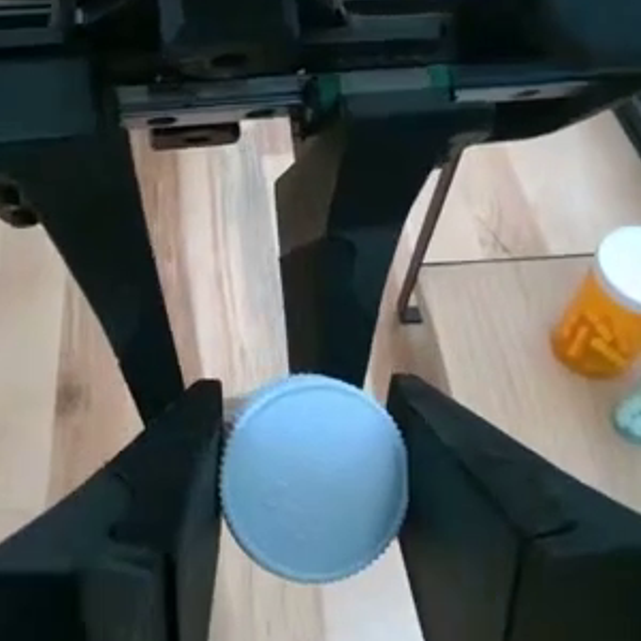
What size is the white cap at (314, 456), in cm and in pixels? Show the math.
Real span ≈ 2.7 cm
Opposite edges: (314, 374), (314, 584)
Span in the image = 584 − 374 = 210 px
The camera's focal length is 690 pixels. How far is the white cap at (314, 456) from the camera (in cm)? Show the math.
Distance = focal length × real span ÷ span in the image = 690 × 2.7 ÷ 210 = 8.9 cm
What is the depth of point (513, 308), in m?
0.362
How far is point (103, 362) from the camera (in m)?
0.395
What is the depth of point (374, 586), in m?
0.323
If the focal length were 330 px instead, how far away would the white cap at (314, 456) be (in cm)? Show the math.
Distance = focal length × real span ÷ span in the image = 330 × 2.7 ÷ 210 = 4.2 cm
